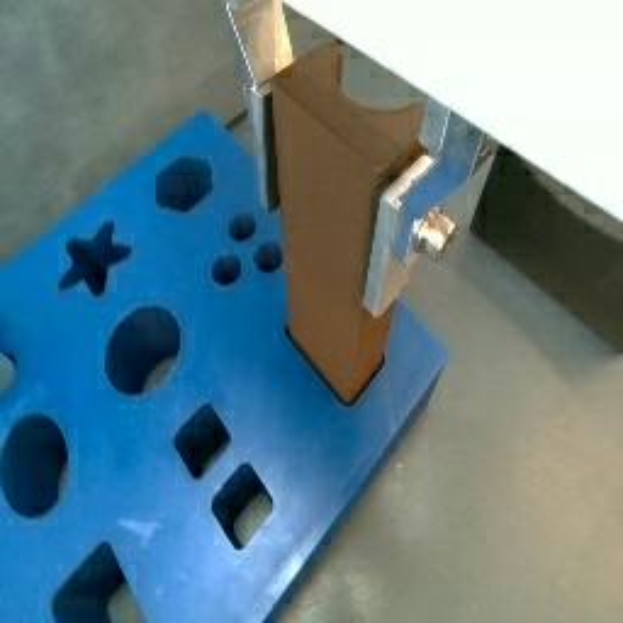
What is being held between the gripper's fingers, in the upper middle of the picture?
A brown block
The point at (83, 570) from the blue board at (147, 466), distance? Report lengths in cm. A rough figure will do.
The straight-line distance between the point at (83, 570) and the blue board at (147, 466) is 4 centimetres.
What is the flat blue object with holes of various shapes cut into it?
A shape-sorting board
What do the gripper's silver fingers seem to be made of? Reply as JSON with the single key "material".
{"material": "metal"}
